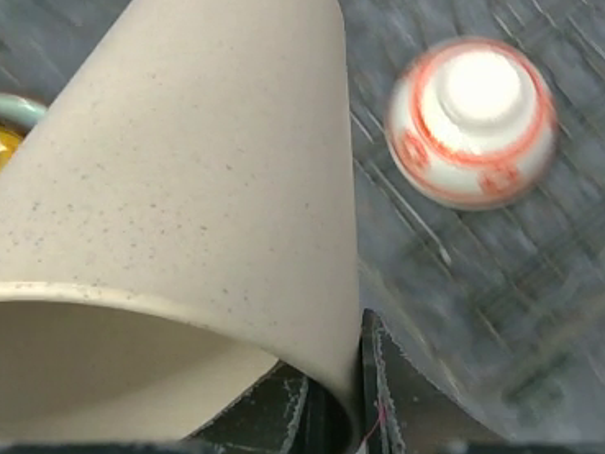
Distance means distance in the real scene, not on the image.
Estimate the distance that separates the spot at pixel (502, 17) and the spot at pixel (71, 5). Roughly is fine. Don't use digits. thirty-two centimetres
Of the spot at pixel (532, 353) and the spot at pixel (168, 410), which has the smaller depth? the spot at pixel (168, 410)
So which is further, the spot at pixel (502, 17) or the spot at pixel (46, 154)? the spot at pixel (502, 17)
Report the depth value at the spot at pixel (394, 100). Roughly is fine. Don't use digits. forty-two centimetres
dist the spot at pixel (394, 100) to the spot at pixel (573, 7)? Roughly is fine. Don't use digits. sixteen centimetres
